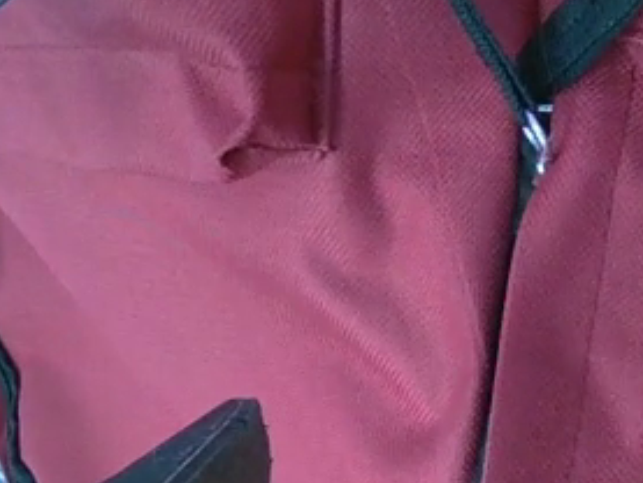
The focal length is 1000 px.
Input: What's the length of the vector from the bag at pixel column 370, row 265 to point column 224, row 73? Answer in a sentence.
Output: The Euclidean distance from the bag at pixel column 370, row 265 to point column 224, row 73 measures 0.048 meters.
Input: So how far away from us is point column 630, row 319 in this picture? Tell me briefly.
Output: Point column 630, row 319 is at a depth of 0.173 meters.
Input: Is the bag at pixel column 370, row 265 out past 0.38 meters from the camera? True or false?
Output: False.
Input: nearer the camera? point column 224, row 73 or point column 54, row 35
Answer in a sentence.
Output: From the camera's viewpoint, the closer of point column 224, row 73 and point column 54, row 35 is point column 224, row 73.
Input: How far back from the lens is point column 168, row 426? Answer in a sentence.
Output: The camera sees point column 168, row 426 at a depth of 0.295 meters.
